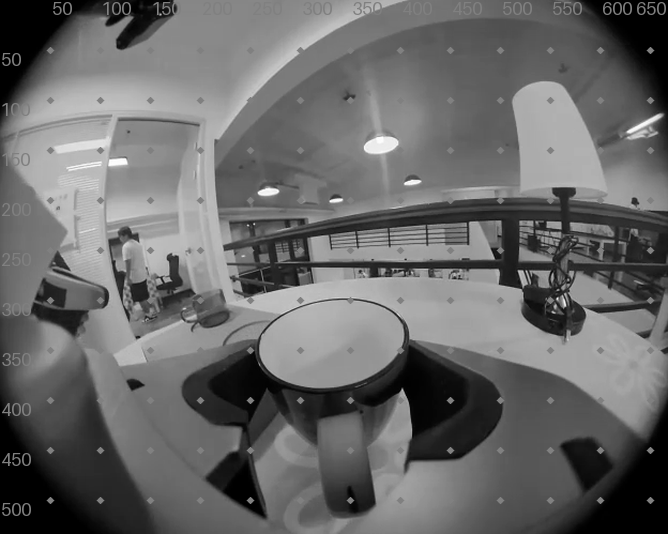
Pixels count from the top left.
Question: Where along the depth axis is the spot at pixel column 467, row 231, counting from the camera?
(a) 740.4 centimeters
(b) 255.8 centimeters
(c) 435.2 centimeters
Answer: (c) 435.2 centimeters

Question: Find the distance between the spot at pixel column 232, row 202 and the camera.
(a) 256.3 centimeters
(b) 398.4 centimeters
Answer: (b) 398.4 centimeters

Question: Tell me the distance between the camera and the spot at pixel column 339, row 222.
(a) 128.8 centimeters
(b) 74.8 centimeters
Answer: (b) 74.8 centimeters

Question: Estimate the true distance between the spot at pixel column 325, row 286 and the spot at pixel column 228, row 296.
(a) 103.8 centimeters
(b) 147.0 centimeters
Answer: (b) 147.0 centimeters

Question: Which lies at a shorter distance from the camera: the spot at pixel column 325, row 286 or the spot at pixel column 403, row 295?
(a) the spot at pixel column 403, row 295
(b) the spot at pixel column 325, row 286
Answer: (a) the spot at pixel column 403, row 295

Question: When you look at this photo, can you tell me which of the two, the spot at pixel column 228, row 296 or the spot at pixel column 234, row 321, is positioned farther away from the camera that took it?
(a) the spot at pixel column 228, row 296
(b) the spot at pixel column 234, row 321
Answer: (a) the spot at pixel column 228, row 296

